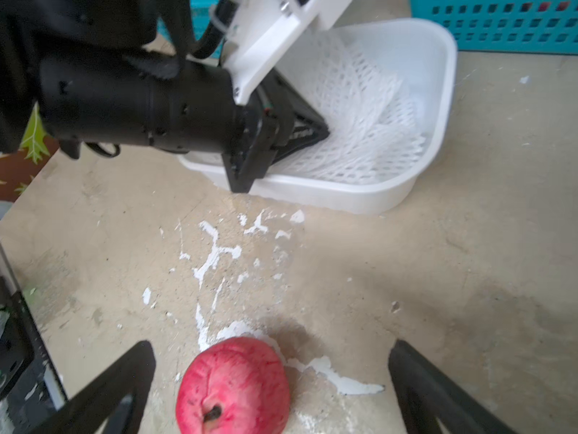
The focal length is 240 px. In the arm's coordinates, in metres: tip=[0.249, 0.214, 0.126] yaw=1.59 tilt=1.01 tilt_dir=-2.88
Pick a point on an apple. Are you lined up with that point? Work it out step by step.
Apple: at (234, 395)
Where the gripper would land, going straight down: (324, 358)
Offset right in the picture ≈ -0.043 m
Offset up in the picture ≈ -0.019 m
Picture right, in the arm's axes = (cos(yaw), sin(yaw)) = (cos(1.59), sin(1.59)) = (-0.019, 1.000)
Picture up, in the arm's axes = (-sin(yaw), cos(yaw)) = (-1.000, -0.019)
Move = offset right × picture right + offset up × picture up = -0.043 × (-0.019, 1.000) + (-0.019) × (-1.000, -0.019) = (0.020, -0.043) m
Target = tip + move = (0.249, 0.214) + (0.020, -0.043) = (0.269, 0.171) m
Length of the move = √(0.020² + (-0.043)²) = 0.047 m
Lined up (within 0.02 m)? 0.047 ≥ 0.02, so no
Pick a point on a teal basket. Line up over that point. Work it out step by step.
Teal basket: at (559, 28)
Where the gripper would land, going straight down: (324, 358)
Offset right in the picture ≈ 0.216 m
Offset up in the picture ≈ 0.218 m
Picture right, in the arm's axes = (cos(yaw), sin(yaw)) = (cos(1.59), sin(1.59)) = (-0.019, 1.000)
Picture up, in the arm's axes = (-sin(yaw), cos(yaw)) = (-1.000, -0.019)
Move = offset right × picture right + offset up × picture up = 0.216 × (-0.019, 1.000) + 0.218 × (-1.000, -0.019) = (-0.222, 0.212) m
Target = tip + move = (0.249, 0.214) + (-0.222, 0.212) = (0.027, 0.426) m
Length of the move = √((-0.222)² + 0.212²) = 0.307 m
Lined up before the move (within 0.02 m)? 0.307 ≥ 0.02, so no
